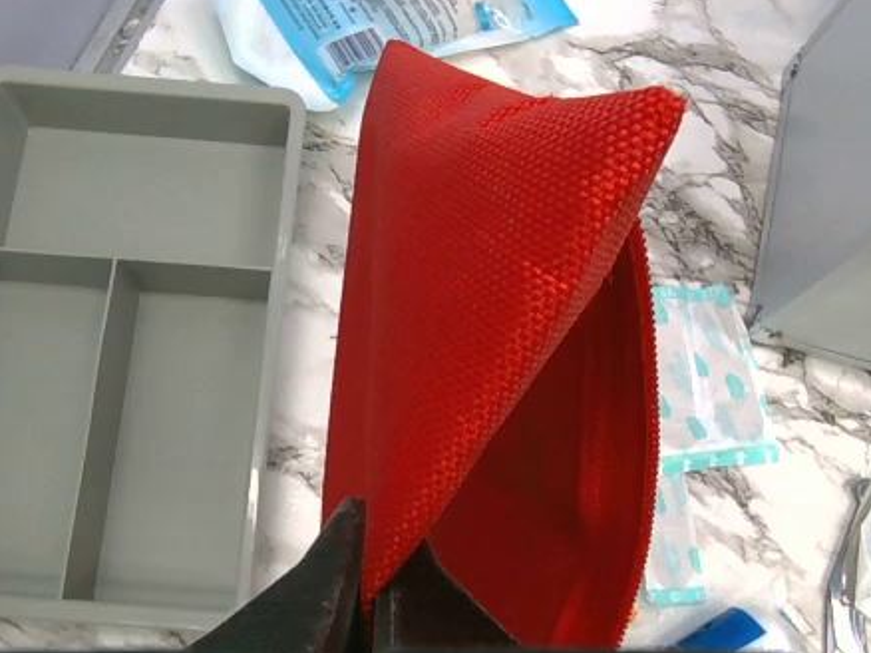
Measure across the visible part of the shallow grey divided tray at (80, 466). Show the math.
Actual span ≈ 23.7 cm
Edges: (55, 617), (120, 78)
Span in pixels = √((120 − 55)² + (617 − 78)²) = 543 px
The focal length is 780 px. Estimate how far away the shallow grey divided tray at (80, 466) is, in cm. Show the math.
Depth = focal length × actual span / span in pixels = 780 × 23.7 / 543 = 34.0 cm
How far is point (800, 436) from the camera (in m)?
0.361
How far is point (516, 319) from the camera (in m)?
0.101
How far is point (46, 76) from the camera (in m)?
0.350
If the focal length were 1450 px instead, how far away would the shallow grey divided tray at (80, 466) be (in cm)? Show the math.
Depth = focal length × actual span / span in pixels = 1450 × 23.7 / 543 = 63.3 cm
